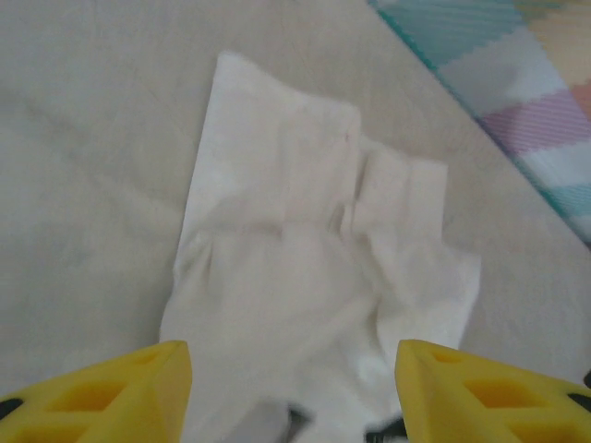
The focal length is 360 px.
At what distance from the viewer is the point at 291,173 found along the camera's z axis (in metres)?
0.258

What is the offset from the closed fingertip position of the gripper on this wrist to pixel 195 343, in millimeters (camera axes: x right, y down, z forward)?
(-54, 32, 109)

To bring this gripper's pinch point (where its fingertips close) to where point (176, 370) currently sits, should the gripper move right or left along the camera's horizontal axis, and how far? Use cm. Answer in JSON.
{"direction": "left", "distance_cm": 2.7}

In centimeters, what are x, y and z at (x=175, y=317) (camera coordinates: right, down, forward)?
(-6.3, 5.2, 20.0)

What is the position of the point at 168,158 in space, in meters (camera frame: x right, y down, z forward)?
(-0.071, -0.038, 0.211)

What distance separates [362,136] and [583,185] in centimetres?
36.2

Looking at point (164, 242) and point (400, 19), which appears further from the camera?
point (400, 19)

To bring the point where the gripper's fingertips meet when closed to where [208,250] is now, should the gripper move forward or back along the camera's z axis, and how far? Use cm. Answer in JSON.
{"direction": "forward", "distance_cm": 12.6}

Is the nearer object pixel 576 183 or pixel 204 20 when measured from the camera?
pixel 204 20

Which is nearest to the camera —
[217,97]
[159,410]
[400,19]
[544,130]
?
[159,410]

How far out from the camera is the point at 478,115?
1.364 ft

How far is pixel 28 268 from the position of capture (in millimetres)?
172

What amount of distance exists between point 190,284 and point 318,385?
0.362 feet

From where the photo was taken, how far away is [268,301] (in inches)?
8.58

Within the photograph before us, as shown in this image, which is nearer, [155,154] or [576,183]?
[155,154]

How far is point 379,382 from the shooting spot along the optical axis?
0.841ft

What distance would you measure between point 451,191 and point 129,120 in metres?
0.299

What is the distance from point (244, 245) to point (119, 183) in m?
0.079

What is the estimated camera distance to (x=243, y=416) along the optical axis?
0.743 ft

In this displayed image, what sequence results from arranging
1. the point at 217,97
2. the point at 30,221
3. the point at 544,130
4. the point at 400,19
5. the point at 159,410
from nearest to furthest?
the point at 159,410
the point at 30,221
the point at 217,97
the point at 400,19
the point at 544,130

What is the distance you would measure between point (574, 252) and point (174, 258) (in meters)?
0.575

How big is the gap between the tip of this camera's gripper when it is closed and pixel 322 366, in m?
0.160

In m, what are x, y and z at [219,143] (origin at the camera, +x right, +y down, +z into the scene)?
(-0.045, -0.050, 0.228)

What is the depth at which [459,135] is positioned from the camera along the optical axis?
14.77 inches

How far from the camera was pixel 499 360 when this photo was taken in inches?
15.59

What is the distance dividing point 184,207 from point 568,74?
365mm

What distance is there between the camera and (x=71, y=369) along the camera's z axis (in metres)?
0.179
